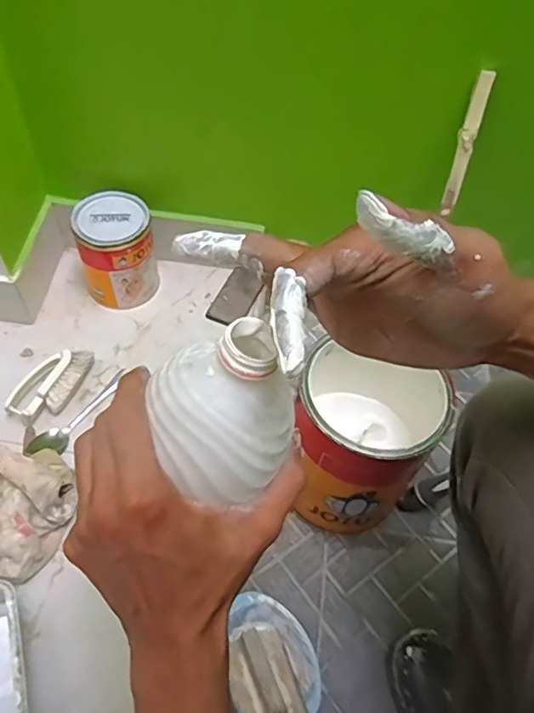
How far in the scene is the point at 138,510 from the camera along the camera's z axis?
0.912 feet

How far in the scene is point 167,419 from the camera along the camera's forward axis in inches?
11.32

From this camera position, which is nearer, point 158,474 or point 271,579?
point 158,474

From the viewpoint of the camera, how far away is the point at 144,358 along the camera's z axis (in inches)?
32.92

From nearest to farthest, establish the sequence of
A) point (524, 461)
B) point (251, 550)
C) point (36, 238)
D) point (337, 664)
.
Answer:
point (251, 550) → point (524, 461) → point (337, 664) → point (36, 238)

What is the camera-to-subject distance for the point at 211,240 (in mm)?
321

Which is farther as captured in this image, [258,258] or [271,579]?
[271,579]

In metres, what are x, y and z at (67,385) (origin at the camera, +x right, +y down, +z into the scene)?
(-0.264, 0.038, 0.753)

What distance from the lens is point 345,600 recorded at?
723 mm

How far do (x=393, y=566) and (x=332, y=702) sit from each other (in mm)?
180

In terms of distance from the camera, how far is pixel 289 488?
0.328 metres

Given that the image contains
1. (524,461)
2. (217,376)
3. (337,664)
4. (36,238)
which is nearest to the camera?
(217,376)

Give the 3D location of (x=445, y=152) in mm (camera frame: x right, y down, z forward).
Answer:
(235, -267, 747)

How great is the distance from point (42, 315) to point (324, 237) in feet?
1.447

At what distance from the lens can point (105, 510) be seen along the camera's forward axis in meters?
0.281

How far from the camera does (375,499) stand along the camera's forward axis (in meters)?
0.679

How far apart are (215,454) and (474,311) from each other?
0.141 meters

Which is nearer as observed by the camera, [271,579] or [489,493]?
[489,493]

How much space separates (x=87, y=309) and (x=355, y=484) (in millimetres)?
484

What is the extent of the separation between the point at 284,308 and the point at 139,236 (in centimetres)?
58.4

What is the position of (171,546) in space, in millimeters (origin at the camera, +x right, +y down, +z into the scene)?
(-48, 96, 288)

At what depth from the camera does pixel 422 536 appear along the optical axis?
784 mm

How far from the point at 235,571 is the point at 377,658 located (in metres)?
0.483
